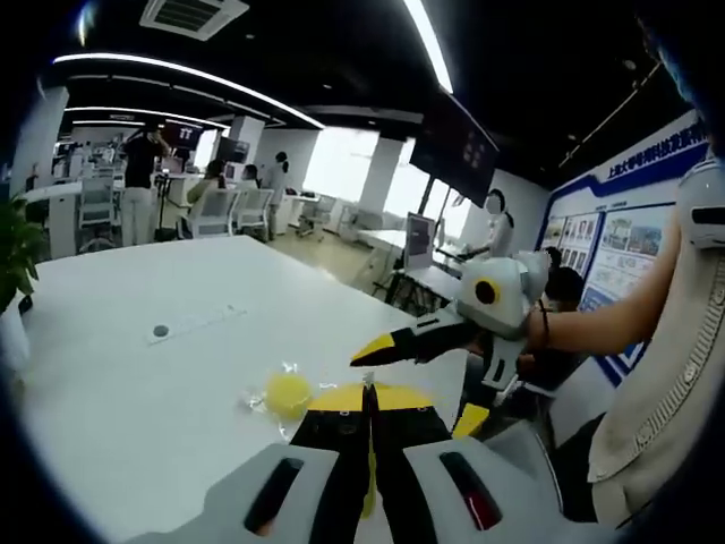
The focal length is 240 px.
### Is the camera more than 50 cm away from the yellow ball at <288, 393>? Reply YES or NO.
NO

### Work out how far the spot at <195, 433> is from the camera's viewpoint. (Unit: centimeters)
about 22.3 cm

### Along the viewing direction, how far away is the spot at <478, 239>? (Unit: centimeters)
about 426.1 cm

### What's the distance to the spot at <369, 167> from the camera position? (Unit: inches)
about 195.8 in

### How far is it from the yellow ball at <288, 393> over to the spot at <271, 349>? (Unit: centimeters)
about 16.2 cm

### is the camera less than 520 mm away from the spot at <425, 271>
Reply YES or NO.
NO

